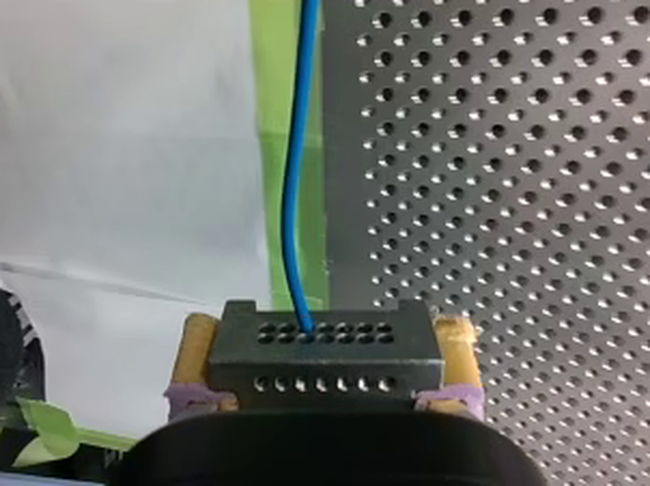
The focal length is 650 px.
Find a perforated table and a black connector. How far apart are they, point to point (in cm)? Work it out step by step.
Perforated table: pixel (558, 186), depth: about 36.1 cm
Black connector: pixel (323, 362), depth: about 11.3 cm
Offset in the image plane: about 14.3 cm
Depth offset = 36.1 - 11.3 = 24.8 cm
Distance = sqrt(offset in the image plane^2 + depth offset^2) = sqrt(14.3^2 + 24.8^2) = 28.6 cm
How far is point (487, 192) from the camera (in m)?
0.380
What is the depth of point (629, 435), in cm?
45.3
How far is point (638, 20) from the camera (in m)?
0.304
